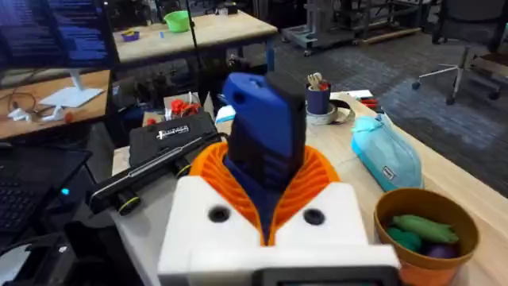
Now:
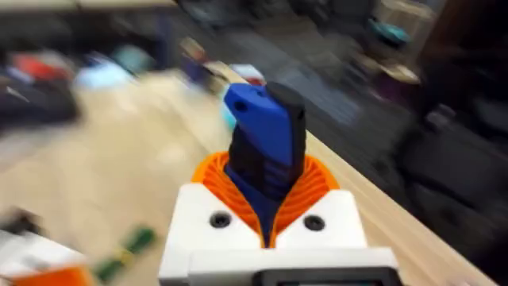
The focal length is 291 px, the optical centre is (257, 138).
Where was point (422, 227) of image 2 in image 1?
out of view
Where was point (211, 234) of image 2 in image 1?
on the gripper
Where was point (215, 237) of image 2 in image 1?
on the gripper
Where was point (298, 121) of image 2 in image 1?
on the gripper
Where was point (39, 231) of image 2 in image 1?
hidden
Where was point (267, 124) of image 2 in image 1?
moved
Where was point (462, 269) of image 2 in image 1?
out of view
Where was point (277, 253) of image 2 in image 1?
on the gripper
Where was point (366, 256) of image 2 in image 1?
on the gripper
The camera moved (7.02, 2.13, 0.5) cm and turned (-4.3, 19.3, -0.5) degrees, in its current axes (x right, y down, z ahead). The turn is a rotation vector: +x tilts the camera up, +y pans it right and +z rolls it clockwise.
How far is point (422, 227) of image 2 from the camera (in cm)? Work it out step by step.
In image 1: out of view, so can't triangulate
Depth by eye ≈ 56.1 cm
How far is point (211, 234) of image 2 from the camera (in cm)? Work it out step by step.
In image 1: it moves with the camera, so can't triangulate
Depth by eye ≈ 11.4 cm
